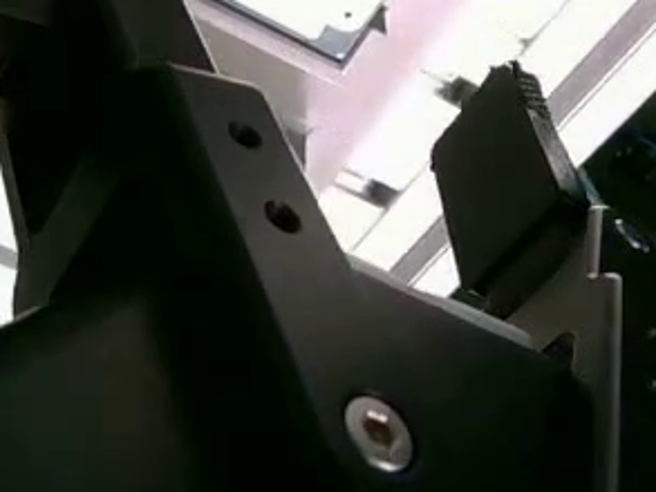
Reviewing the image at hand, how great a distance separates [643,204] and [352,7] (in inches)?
47.39

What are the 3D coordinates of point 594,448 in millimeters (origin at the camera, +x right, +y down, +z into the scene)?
(25, 19, 86)

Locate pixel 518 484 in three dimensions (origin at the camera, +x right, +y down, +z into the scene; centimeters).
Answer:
(1.7, 2.2, 8.4)

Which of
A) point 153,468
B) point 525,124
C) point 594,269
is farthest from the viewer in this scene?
point 525,124

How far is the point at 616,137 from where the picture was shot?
1240mm

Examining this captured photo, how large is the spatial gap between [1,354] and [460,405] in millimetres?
42

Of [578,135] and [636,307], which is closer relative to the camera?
[636,307]

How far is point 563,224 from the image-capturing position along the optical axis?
0.432 feet

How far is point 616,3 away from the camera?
21.4cm

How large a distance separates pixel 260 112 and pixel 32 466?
4.7 cm

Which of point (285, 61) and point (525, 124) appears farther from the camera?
point (285, 61)

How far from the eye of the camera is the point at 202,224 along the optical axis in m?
0.081

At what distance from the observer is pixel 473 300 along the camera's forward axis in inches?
5.41

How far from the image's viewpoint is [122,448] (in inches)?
2.63

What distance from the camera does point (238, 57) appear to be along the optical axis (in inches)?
8.43

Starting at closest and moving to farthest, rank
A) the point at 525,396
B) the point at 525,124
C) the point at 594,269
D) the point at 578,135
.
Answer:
the point at 525,396 < the point at 594,269 < the point at 525,124 < the point at 578,135

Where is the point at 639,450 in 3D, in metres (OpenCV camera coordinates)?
(0.029, 0.019, 0.087)

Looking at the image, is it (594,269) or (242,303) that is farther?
(594,269)

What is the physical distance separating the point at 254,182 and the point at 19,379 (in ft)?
0.099

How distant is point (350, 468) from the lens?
0.219 feet

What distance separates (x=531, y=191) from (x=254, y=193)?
0.211ft

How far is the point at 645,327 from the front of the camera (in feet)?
0.350
